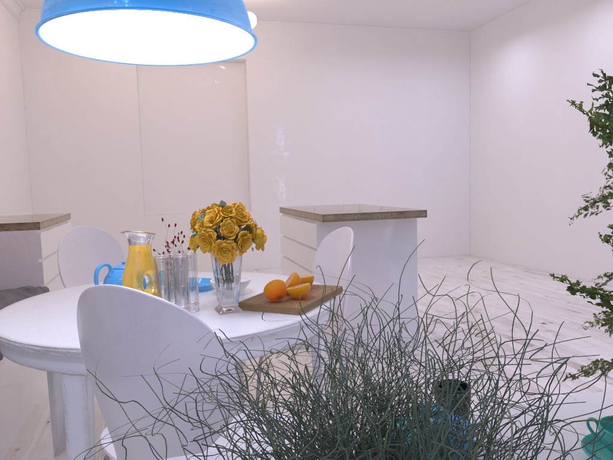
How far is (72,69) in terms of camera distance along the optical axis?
5734 millimetres

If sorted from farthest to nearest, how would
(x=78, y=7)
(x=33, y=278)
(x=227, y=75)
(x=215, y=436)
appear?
1. (x=227, y=75)
2. (x=33, y=278)
3. (x=78, y=7)
4. (x=215, y=436)

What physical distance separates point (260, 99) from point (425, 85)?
2156mm

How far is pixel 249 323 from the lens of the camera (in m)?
1.51

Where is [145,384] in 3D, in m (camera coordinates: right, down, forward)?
(-0.30, 0.29, 1.00)

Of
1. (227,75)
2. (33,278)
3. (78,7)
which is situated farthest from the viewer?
(227,75)

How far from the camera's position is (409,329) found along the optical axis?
11.0ft

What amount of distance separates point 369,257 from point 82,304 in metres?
2.32

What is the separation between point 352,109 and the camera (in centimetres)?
659

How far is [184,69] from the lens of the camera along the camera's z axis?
243 inches

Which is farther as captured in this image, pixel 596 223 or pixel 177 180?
pixel 177 180

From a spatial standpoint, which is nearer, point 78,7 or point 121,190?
point 78,7

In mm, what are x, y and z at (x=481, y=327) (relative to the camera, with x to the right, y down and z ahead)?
(1197, 672, 3643)

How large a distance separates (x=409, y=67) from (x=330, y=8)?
1.41 metres

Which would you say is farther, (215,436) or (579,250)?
(579,250)

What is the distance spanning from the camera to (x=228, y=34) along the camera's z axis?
1608 millimetres

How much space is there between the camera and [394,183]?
22.3 ft

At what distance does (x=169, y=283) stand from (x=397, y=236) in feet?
6.36

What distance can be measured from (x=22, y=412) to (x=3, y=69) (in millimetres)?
3818

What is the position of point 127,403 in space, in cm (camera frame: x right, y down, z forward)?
(-35, 34, 103)

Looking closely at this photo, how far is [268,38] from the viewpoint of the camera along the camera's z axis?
6.25m

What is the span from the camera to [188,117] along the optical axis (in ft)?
20.4

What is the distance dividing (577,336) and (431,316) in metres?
0.99
